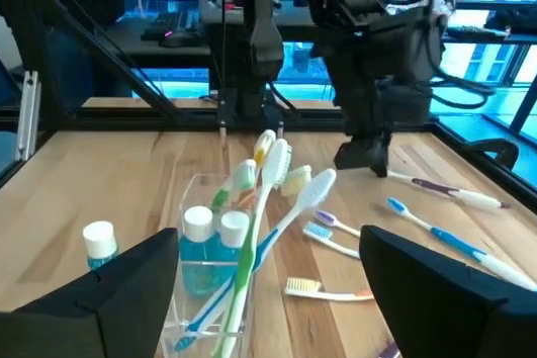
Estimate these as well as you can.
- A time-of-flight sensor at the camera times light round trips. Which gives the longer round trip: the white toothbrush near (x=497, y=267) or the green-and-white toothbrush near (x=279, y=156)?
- the white toothbrush
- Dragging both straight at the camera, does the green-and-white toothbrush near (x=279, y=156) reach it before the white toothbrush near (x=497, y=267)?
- yes
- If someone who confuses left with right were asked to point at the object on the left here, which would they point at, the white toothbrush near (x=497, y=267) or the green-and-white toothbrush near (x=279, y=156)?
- the white toothbrush
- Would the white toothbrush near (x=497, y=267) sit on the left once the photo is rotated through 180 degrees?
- yes
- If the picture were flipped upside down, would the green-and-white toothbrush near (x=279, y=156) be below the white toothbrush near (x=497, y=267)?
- yes
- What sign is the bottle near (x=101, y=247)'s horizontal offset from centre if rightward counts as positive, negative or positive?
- negative
